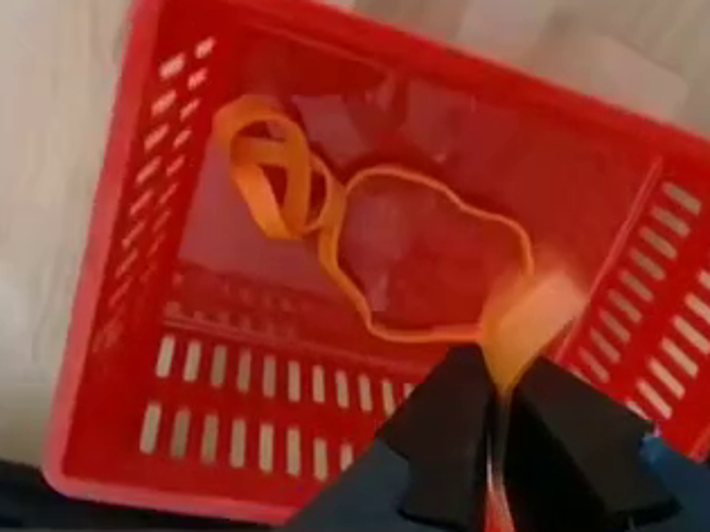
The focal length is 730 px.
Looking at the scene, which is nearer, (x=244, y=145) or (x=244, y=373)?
(x=244, y=145)

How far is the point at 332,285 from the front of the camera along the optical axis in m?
0.210

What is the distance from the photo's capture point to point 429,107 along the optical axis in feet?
0.618

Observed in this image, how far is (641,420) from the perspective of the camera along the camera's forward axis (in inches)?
2.97

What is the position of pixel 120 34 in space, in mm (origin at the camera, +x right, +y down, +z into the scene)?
(-54, -54, 174)

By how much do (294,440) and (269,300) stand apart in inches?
1.61

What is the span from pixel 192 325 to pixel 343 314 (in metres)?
0.042

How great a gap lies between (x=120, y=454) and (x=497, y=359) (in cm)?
10.5

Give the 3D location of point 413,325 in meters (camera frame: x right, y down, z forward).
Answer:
(0.018, 0.018, 0.220)

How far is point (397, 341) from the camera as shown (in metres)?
0.219

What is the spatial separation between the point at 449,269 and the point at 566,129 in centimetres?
5.1

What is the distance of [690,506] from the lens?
0.058 m

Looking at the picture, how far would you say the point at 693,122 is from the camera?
0.199 meters

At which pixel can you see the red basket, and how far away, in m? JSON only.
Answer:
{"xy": [433, 271], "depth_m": 0.212}

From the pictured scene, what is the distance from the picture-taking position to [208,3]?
13.1 centimetres

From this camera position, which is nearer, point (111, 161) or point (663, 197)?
point (111, 161)

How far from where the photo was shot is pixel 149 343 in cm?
19.7
